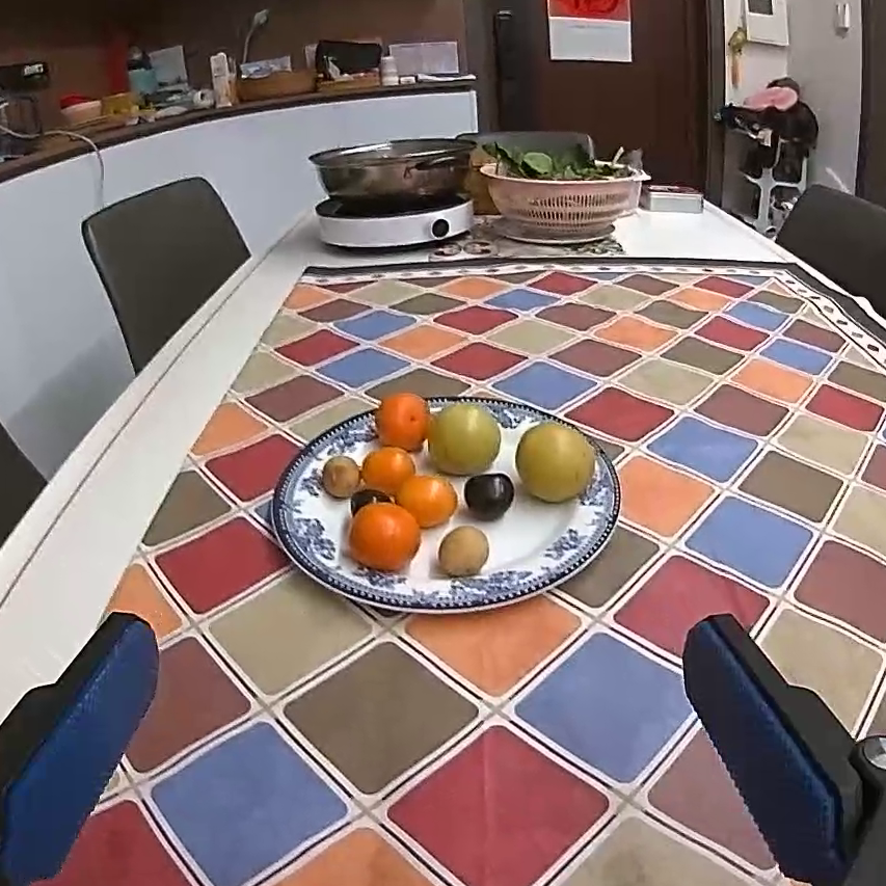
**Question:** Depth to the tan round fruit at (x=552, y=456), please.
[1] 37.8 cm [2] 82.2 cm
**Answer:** [1] 37.8 cm

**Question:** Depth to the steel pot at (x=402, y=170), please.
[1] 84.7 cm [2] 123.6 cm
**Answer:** [1] 84.7 cm

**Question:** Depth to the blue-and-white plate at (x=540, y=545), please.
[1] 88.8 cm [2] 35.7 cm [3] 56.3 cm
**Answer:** [2] 35.7 cm

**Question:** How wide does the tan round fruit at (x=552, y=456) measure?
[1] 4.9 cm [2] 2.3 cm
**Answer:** [1] 4.9 cm

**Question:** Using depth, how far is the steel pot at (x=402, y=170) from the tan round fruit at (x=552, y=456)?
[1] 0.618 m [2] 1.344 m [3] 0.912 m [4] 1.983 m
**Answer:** [1] 0.618 m

